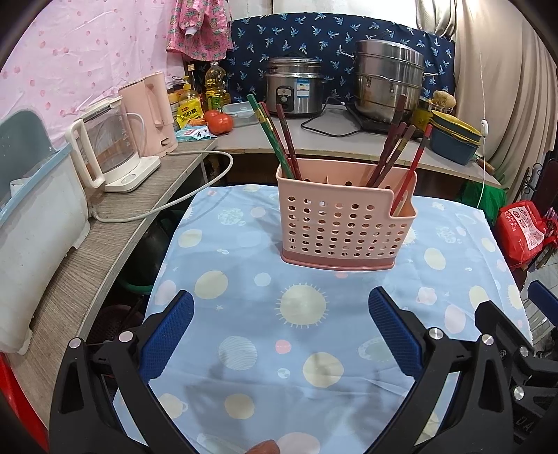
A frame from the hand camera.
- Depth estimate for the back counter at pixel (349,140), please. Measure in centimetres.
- About 62.6 centimetres
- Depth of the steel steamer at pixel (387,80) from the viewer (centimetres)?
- About 54.0 centimetres
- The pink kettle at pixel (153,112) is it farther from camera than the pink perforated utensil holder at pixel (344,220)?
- Yes
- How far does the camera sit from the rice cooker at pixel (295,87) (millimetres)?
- About 695 millimetres
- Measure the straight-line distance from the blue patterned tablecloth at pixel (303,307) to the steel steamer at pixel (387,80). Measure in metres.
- About 0.744 metres
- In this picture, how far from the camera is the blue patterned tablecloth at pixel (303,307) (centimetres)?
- About 27.4 centimetres
